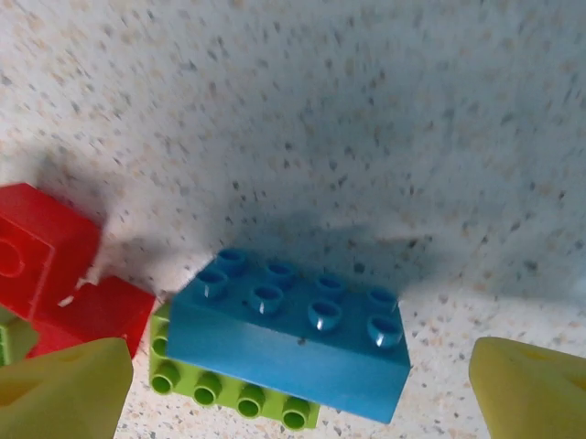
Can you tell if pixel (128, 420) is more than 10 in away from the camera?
No
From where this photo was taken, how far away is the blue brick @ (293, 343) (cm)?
9.1 cm
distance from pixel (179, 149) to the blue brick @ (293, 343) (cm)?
6.9 cm
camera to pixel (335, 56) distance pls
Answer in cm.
9.9 cm
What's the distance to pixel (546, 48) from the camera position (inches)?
3.5 in
